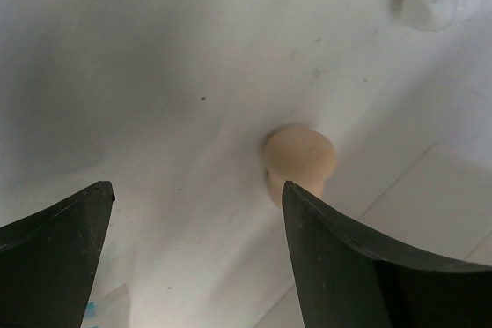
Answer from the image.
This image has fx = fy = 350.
[request] If you want to line up with the loose sponge at (298, 159), is it a left or a right move?
[reply] right
[request] Tell me how much farther the gripper must advance to line up with the loose sponge at (298, 159). I need it in cm. Round it.
[reply] 4 centimeters
